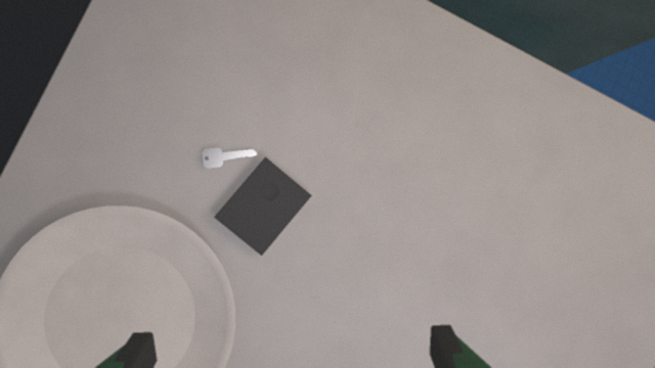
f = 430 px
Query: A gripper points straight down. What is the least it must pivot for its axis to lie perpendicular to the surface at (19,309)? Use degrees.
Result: about 18°
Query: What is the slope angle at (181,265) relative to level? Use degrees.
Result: about 16°
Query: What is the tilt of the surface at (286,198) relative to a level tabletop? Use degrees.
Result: about 0°
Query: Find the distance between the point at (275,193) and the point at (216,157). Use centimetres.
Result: about 7 centimetres
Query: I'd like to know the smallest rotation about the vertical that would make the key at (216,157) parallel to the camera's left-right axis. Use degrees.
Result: about 6°
